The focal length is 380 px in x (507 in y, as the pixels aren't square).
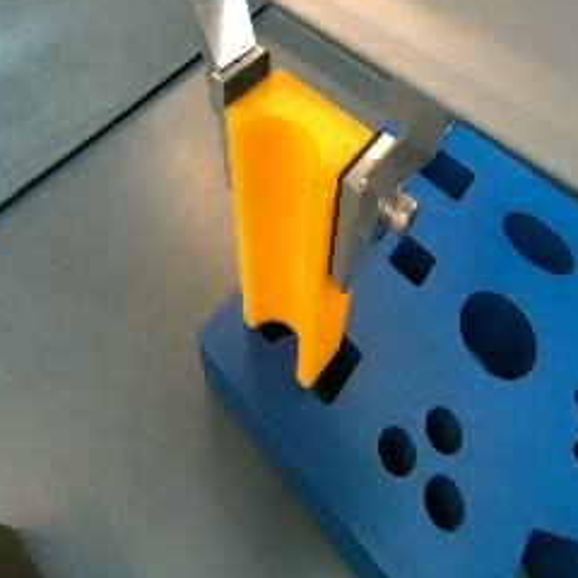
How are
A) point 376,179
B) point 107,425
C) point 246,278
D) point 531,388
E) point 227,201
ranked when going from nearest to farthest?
1. point 376,179
2. point 246,278
3. point 531,388
4. point 107,425
5. point 227,201

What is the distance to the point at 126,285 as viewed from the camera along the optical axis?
0.269 m

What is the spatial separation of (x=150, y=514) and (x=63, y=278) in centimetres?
14.7

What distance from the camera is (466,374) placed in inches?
7.96

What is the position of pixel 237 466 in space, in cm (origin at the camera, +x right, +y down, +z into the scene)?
(-3.1, 7.9, 22.2)

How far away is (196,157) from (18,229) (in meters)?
0.147

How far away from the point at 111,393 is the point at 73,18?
0.250 m

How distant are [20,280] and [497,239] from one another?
0.330 metres

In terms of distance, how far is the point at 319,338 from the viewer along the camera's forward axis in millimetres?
162

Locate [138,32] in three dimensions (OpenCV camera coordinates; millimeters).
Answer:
(-142, -181, 347)

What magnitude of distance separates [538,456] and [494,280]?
0.257 ft

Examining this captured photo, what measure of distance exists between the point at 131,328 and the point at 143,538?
102 mm

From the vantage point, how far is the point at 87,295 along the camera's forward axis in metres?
0.264

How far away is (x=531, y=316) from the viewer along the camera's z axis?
0.220 metres

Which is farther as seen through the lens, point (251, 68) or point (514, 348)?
point (514, 348)

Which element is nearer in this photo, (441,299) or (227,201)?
(441,299)

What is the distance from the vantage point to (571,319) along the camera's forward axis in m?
0.221

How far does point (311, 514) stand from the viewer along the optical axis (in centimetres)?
20.6

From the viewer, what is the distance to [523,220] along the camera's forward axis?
0.845 ft

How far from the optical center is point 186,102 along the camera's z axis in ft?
1.171

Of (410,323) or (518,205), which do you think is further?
(518,205)

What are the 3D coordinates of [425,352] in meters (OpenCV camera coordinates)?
(0.074, 0.026, 0.206)

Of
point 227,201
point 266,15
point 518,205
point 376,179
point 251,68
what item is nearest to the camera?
point 376,179
